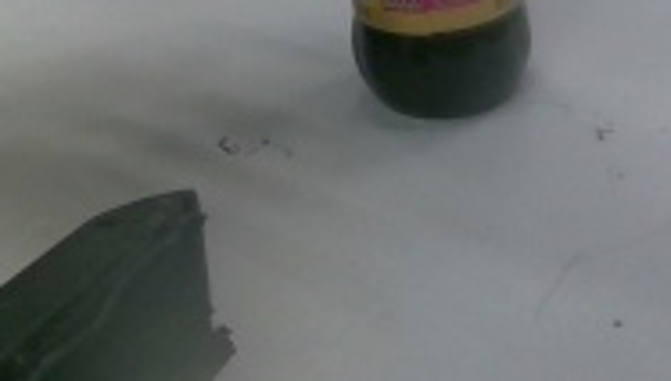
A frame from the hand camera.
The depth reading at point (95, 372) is 7 centimetres.
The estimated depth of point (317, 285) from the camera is 22 centimetres.
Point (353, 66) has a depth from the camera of 33 centimetres.
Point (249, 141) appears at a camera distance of 29 centimetres.
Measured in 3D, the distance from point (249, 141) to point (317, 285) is 9 centimetres.
